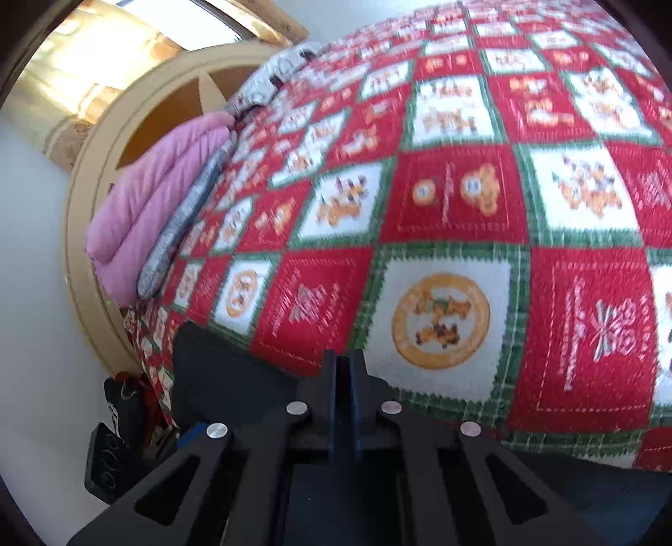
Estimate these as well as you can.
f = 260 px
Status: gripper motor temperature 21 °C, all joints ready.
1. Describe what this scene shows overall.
The photo shows a bed seen through a wide-angle camera, with a black gripper at the bottom of the view. The bed is covered with a red, white and green patchwork-style cover decorated with cartoon animals. Folded bedding is piled near a curved, cream-coloured headboard, and there is a pale wall on the left.
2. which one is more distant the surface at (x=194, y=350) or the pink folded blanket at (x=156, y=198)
The pink folded blanket at (x=156, y=198)
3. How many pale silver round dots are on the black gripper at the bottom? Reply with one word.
Four
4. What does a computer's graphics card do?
It produces the images that a computer shows on its screen.
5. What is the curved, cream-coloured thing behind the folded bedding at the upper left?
A headboard
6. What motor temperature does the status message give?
21 °C
